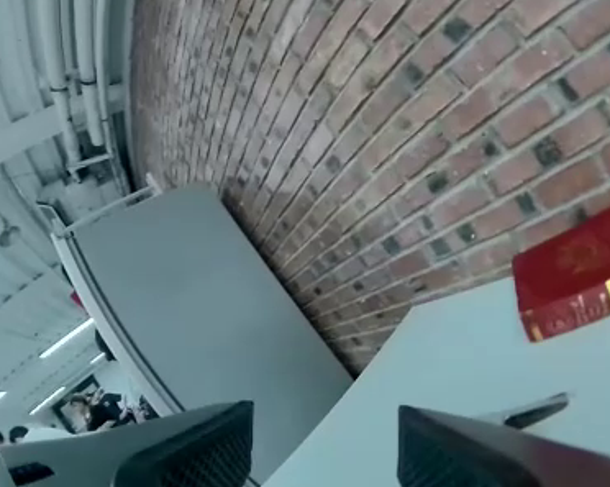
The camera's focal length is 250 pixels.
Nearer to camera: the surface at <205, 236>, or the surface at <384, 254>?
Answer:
surface at <384, 254>
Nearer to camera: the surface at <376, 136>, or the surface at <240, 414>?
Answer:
surface at <240, 414>
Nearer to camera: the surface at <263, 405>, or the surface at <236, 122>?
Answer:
surface at <263, 405>
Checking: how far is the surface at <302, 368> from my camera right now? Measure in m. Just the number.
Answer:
0.740
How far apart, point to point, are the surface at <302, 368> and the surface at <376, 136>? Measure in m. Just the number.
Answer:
0.692
